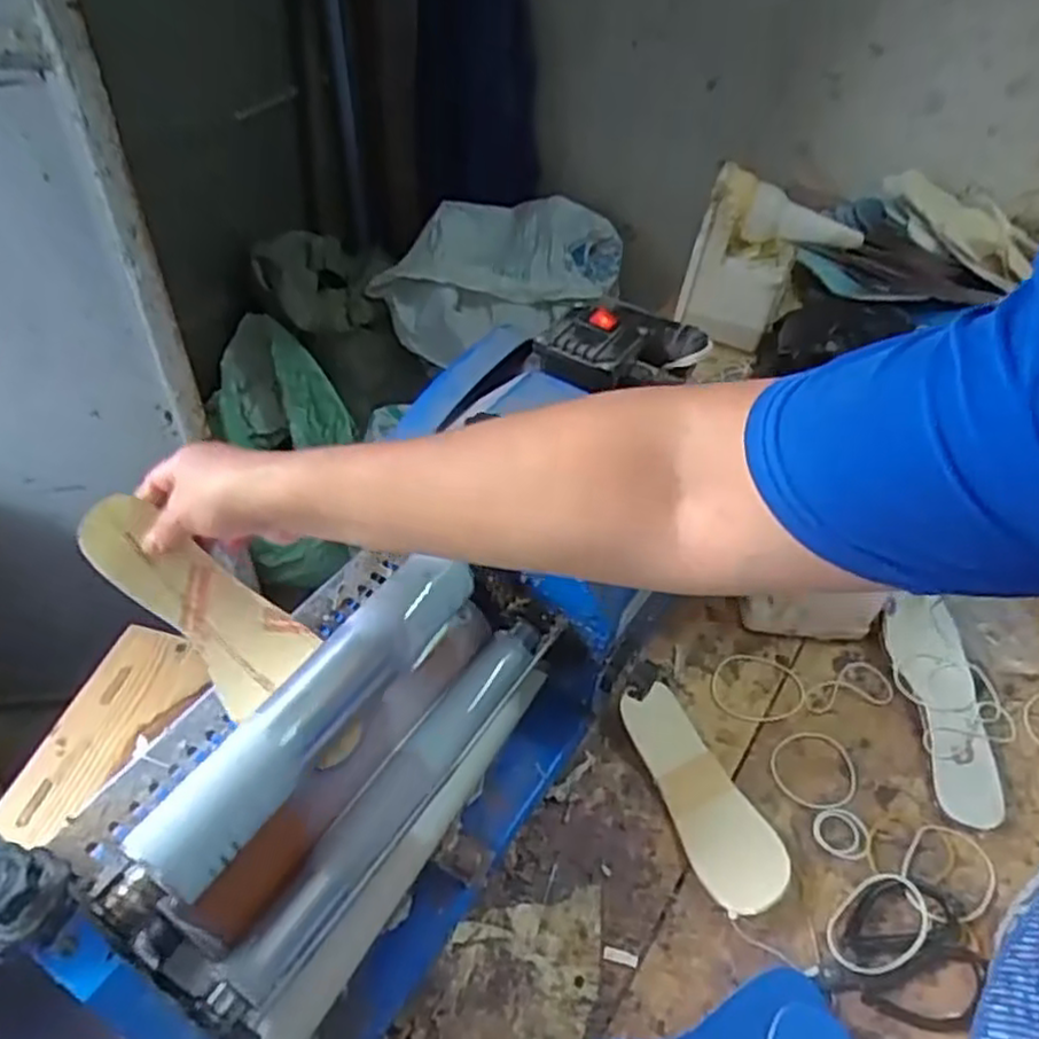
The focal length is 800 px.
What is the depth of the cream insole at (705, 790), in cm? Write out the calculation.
Opposite edges: (622, 695), (776, 902)
Physical span: about 20.6 cm
Span in the image = sqrt((776 - 622)^2 + (902 - 695)^2) = 258 px
Depth = focal length * physical span / span in the image = 800 * 20.6 / 258 = 63.9 cm
